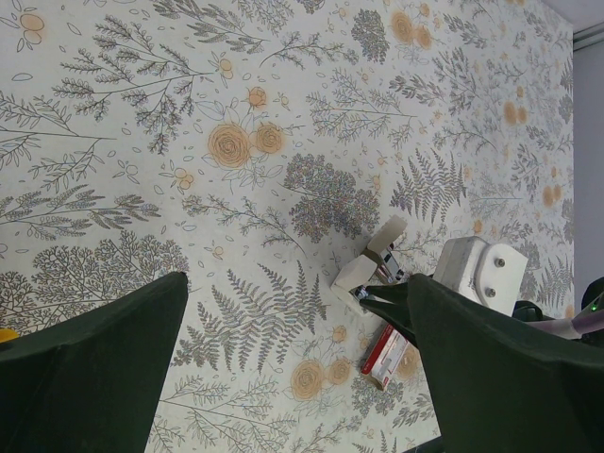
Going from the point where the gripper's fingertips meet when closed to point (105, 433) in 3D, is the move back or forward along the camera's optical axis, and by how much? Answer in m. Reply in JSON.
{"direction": "back", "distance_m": 0.060}

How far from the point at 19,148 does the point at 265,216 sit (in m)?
0.188

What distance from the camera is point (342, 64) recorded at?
15.62 inches

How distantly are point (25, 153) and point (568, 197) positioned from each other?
0.847 metres

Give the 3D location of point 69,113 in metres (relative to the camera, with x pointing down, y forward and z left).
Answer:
(-0.083, 0.257, 0.166)

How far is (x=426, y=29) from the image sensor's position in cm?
47.8

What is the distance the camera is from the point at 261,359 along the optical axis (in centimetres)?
33.7

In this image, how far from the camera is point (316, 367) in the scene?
37.1 cm

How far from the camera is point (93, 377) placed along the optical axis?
0.275ft

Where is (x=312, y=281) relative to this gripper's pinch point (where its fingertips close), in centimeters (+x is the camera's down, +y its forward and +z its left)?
(3.2, 22.1, -1.2)

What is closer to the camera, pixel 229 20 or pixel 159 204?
pixel 159 204

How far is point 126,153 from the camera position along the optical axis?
10.92 inches

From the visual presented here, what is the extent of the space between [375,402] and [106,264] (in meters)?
0.319

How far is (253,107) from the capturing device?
33.7 centimetres

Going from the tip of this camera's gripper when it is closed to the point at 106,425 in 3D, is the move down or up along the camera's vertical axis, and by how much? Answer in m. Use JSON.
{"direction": "down", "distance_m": 0.029}

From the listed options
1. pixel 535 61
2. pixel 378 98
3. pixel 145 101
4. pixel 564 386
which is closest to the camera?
pixel 564 386

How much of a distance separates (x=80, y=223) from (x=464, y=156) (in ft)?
1.569

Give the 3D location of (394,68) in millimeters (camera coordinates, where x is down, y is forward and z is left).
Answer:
(-198, 443, -110)

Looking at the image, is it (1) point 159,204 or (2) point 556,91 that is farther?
(2) point 556,91

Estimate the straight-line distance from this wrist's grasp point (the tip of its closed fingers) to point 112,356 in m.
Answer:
0.074

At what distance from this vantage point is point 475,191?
532 mm

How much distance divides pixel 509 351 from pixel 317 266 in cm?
29.9

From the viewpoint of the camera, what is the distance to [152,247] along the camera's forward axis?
287mm

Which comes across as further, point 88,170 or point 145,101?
point 145,101

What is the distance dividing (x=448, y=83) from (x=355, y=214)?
0.254m

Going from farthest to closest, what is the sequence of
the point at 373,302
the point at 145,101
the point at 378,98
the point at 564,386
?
1. the point at 378,98
2. the point at 373,302
3. the point at 145,101
4. the point at 564,386

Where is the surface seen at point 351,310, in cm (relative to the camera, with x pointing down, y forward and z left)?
(8.6, 39.7, -5.1)
